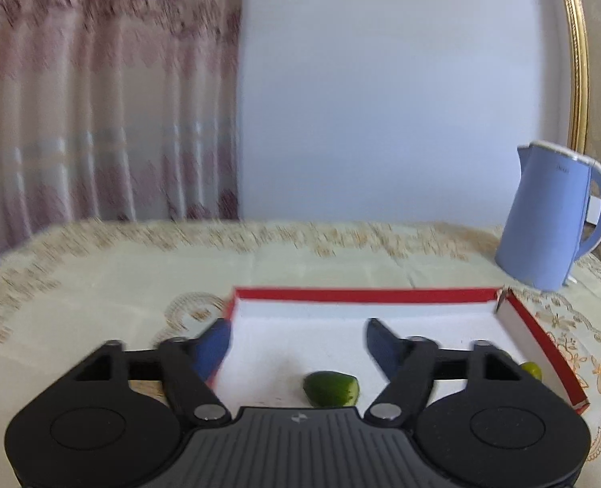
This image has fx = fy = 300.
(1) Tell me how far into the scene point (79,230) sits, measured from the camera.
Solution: It's roughly 0.463 metres from the lens.
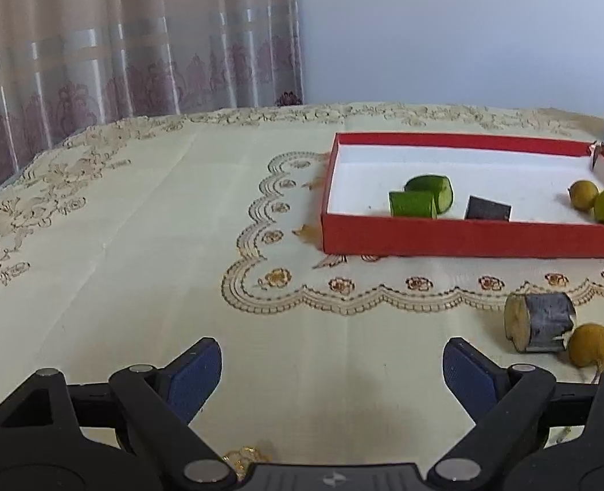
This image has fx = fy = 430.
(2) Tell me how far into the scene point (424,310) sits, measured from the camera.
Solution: It's roughly 0.261 metres from the lens.
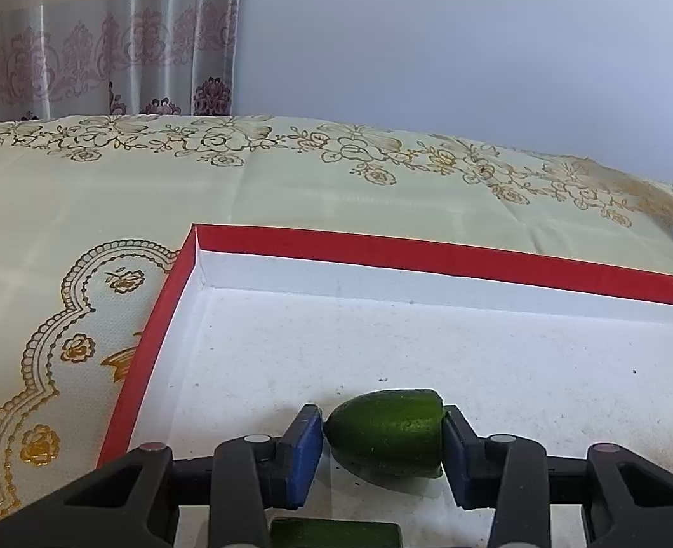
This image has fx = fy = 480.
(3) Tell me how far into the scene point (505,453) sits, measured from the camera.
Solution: It's roughly 0.094 metres from the lens.
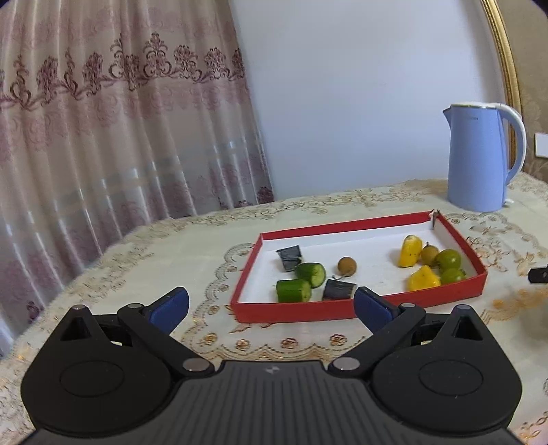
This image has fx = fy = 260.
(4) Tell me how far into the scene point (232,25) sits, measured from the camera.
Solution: It's roughly 1.082 metres from the lens.
